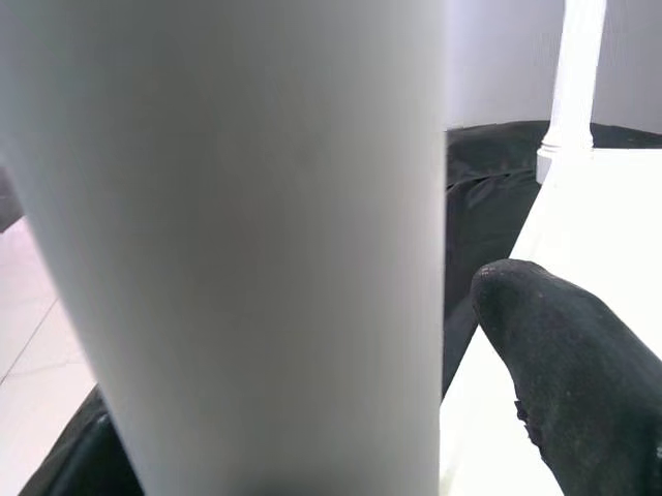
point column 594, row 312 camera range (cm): 6.9
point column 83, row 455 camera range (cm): 6.0
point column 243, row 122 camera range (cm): 4.8
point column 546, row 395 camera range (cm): 6.7
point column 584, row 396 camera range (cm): 6.0
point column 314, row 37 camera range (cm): 4.7
